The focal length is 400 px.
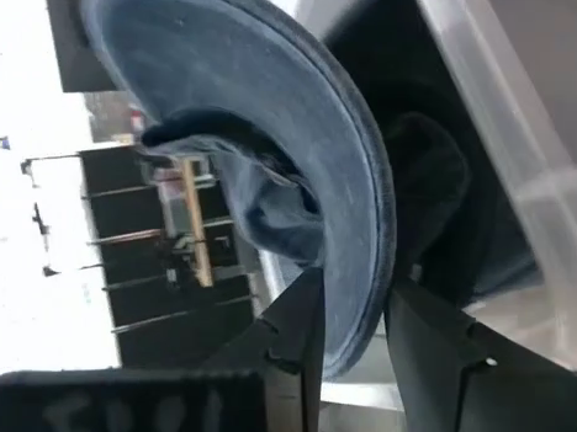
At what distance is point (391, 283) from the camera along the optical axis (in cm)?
9.5

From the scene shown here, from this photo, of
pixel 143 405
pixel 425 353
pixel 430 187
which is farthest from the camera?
pixel 430 187

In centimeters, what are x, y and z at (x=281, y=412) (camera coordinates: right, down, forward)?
(-0.1, 2.2, 4.5)

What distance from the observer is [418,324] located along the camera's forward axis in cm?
7.5

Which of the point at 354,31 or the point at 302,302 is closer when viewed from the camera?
the point at 302,302

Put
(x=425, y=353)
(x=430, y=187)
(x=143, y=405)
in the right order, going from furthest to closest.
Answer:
(x=430, y=187), (x=425, y=353), (x=143, y=405)

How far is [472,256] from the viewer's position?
0.229 meters

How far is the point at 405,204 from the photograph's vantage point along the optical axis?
0.250m

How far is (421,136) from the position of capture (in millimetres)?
249

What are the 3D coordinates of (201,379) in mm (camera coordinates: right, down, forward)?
(-8, 15, 36)

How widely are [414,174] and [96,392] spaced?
0.787 feet

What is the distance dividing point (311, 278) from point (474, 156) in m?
0.176

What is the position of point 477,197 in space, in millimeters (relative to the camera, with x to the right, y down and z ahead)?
(112, -11, 228)

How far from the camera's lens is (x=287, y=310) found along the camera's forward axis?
0.257 feet

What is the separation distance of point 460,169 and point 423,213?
0.035 meters

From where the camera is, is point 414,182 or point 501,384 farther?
point 414,182

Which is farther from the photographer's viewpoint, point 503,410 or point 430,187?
point 430,187

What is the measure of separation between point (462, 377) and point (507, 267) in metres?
0.184

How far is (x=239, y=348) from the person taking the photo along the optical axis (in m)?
0.064

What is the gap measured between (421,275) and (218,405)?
236mm

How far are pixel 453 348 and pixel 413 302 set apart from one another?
0.019 metres

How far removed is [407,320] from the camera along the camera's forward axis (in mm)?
81

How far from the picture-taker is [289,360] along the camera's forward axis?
60mm
